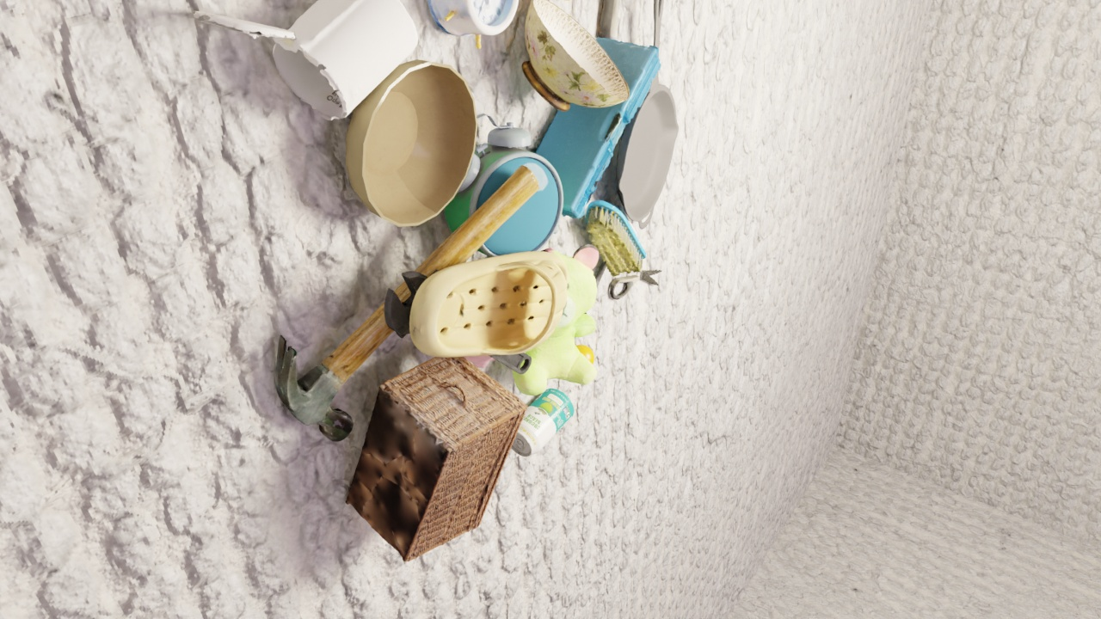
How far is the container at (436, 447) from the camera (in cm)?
83.8
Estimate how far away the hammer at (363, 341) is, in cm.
77.3
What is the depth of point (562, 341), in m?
0.947
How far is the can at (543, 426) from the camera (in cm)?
111.2
